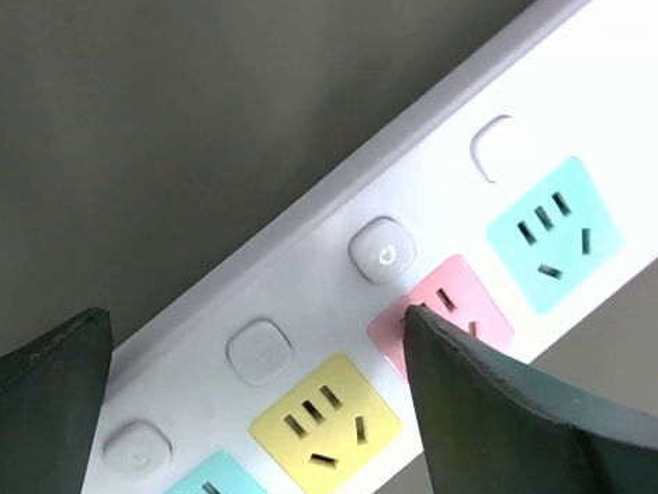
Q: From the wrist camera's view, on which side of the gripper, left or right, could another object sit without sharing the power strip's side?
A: left
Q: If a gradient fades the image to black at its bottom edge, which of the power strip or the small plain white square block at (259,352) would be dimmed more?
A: the small plain white square block
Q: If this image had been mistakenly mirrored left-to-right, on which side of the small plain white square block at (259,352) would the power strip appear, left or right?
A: left
